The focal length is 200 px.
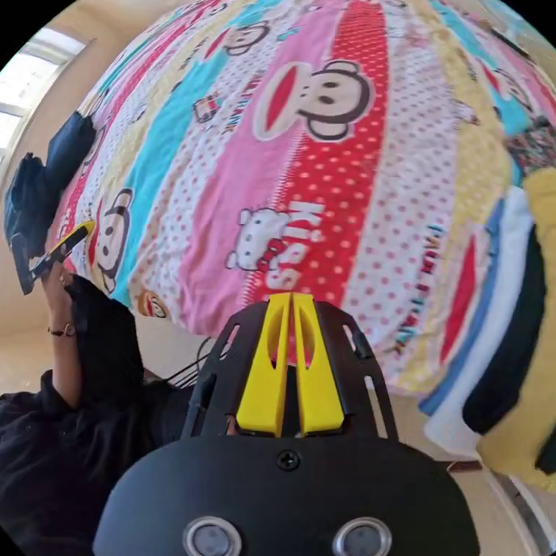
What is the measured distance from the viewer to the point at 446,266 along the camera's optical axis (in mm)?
184

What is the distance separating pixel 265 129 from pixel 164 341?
3.624 feet

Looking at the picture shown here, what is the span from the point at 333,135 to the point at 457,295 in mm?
241

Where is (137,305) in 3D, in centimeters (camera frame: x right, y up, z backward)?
(-23.0, -4.0, -29.2)

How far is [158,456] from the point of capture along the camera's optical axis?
0.038 m

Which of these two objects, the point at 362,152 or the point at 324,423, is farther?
the point at 362,152

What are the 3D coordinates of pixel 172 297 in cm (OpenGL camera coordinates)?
(-14.4, -2.3, -26.2)

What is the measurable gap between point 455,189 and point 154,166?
44.0 centimetres

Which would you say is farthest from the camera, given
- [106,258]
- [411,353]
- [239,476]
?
[106,258]

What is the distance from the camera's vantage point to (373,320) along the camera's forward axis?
0.654 ft

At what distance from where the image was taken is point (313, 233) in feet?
0.701

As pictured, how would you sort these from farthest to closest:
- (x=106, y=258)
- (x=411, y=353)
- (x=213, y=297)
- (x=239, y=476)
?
(x=106, y=258), (x=213, y=297), (x=411, y=353), (x=239, y=476)

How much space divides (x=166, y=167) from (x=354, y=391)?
37.5 centimetres

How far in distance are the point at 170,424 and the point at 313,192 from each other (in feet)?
1.488

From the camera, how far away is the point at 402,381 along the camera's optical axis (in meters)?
0.191

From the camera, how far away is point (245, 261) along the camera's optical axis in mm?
228

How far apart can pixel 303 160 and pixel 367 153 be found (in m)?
0.077

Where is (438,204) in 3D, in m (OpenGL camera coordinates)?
(0.184, 0.092, -0.189)

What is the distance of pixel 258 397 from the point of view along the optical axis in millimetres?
61

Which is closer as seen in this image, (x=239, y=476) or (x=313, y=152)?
(x=239, y=476)

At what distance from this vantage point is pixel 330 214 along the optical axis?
21.2 centimetres

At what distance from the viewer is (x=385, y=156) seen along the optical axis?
205 mm
